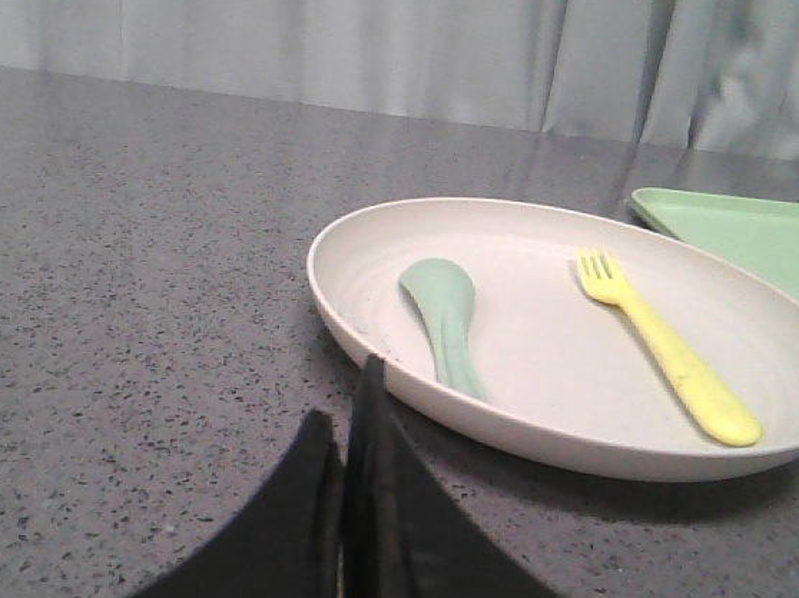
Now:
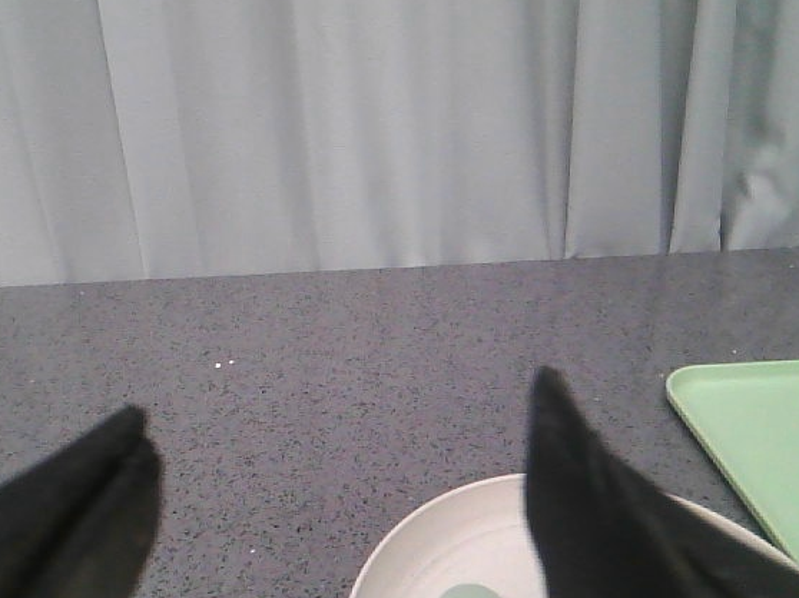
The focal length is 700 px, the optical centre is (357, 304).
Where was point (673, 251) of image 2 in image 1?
[644, 141]
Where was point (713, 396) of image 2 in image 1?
[674, 213]
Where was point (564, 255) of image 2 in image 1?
[542, 128]
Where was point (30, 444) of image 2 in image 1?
out of view
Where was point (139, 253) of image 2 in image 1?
[120, 53]
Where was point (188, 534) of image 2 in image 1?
[154, 218]
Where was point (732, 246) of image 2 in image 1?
[698, 147]
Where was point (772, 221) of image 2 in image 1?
[739, 126]
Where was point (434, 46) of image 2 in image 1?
out of view
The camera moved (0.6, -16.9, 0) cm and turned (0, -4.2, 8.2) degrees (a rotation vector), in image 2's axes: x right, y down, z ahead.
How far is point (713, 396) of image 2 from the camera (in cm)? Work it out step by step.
In image 1: (674, 213)
Lens distortion: small
With the camera's turn undone = (674, 213) rotated by (0, 4.2, -8.2) degrees = (721, 160)
Parallax in y = 160 − 396 = -236 px
Pixels from centre = 160 − 304 = -144 px
Depth = (focal length × move down − pixels from centre × move ahead) / parallax = (700 × (-16.9) − (-144) × 0) / (-236) = (-11830 − 0) / (-236) = -11830 / (-236) = 50.1 cm
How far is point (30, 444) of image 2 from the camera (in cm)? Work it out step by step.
In image 1: out of view, so can't triangulate
Depth ≈ 49.8 cm
